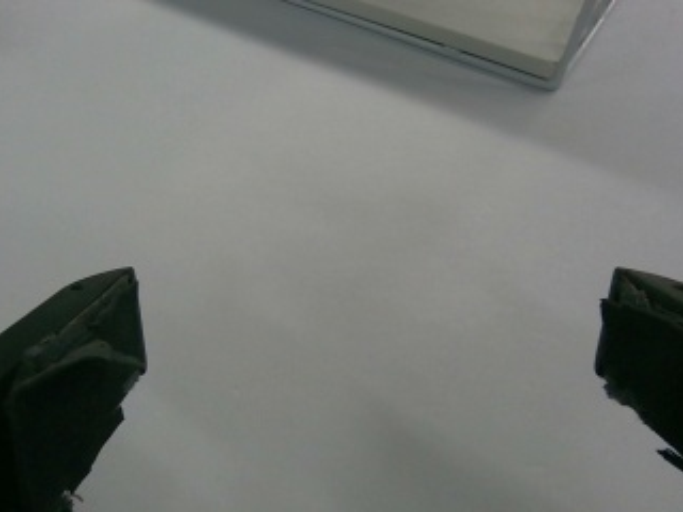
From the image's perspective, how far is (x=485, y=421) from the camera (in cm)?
15.4

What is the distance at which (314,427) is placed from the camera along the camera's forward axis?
15.3 centimetres

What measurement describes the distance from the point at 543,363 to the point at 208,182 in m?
0.159

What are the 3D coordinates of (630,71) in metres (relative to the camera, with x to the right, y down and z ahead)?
(0.159, -0.102, 0.258)

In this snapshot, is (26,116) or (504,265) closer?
(504,265)

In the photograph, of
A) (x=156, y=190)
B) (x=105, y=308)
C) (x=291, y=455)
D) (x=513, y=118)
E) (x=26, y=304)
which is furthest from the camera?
(x=513, y=118)

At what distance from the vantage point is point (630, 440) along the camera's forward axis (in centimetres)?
15.0

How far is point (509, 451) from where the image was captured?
0.488 feet

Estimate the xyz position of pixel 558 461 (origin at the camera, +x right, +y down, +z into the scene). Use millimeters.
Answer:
(68, 65, 147)

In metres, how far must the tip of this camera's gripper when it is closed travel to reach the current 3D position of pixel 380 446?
0.067

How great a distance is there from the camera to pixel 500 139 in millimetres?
228

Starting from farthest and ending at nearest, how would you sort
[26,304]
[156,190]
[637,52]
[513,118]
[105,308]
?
1. [637,52]
2. [513,118]
3. [156,190]
4. [26,304]
5. [105,308]

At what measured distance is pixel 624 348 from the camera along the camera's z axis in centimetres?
8.3

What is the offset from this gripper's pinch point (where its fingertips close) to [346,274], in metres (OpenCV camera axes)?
(-0.003, 0.001, 0.073)

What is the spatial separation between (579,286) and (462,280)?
0.148 feet

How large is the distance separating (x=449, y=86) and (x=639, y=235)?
120 mm

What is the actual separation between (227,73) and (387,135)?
0.336ft

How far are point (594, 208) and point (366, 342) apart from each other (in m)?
0.119

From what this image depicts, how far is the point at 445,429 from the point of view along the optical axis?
15.3 cm

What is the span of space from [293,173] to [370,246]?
5.4 centimetres

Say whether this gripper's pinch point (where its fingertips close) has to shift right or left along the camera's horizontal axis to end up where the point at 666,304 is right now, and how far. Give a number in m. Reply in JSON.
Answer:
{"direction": "right", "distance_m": 0.048}

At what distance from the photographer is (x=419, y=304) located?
0.179m

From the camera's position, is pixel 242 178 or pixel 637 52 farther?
pixel 637 52

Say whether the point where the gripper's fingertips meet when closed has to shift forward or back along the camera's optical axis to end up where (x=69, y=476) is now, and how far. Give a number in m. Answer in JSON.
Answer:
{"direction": "back", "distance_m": 0.048}

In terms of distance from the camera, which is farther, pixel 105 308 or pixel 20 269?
pixel 20 269

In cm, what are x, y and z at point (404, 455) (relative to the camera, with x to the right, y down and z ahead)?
(2.0, 6.4, 14.8)

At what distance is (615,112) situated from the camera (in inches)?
9.41
